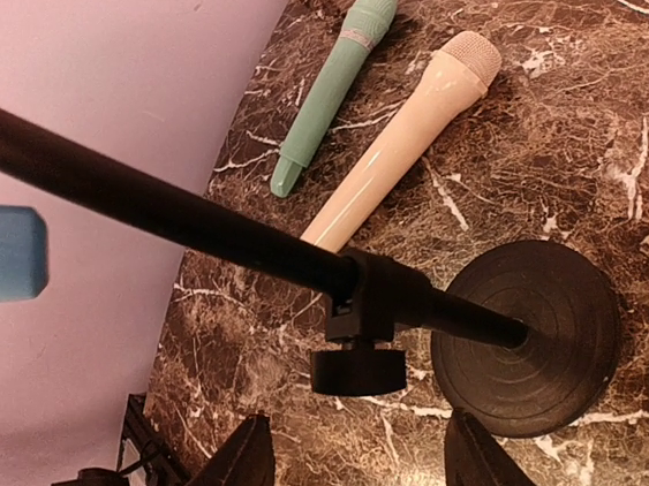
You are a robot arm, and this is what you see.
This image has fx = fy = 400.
Question: In image terms, is the green microphone near [370, 16] left of the end effector?
(A) Yes
(B) No
Answer: B

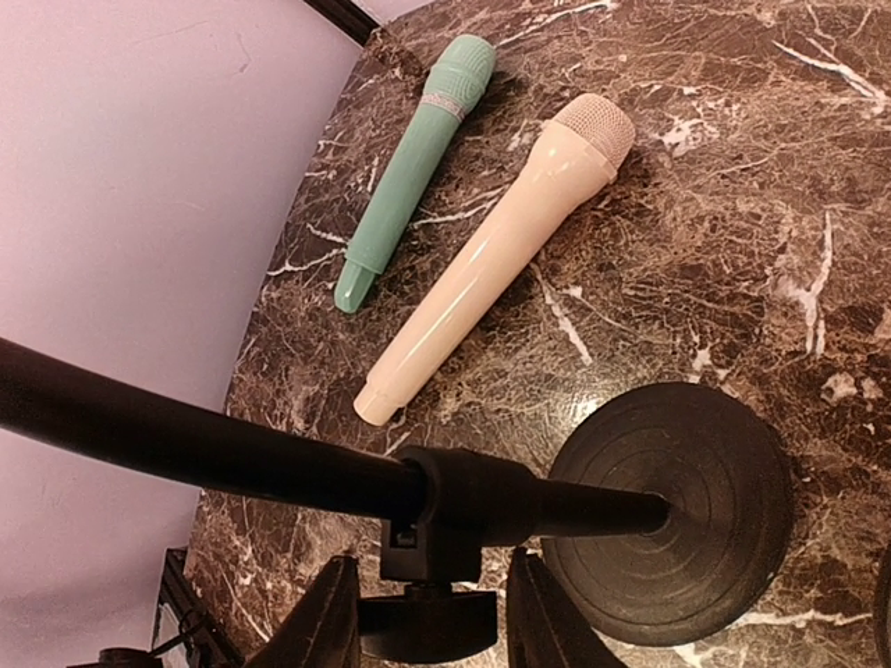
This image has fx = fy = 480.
Question: In image terms, is the green microphone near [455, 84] left of the end effector?
(A) No
(B) Yes
Answer: A

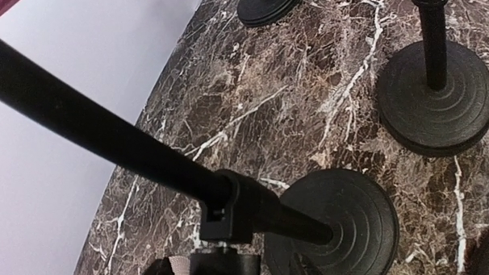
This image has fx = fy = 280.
Question: In image terms, is the tall stand near [434, 81] left of the end effector?
(A) No
(B) Yes
Answer: A

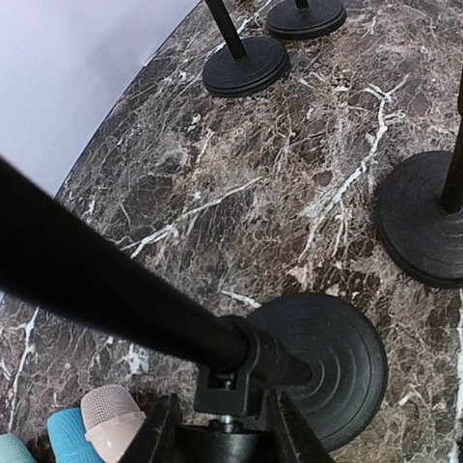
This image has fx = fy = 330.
Question: In image terms, is the beige microphone left of the end effector?
(A) Yes
(B) No
Answer: A

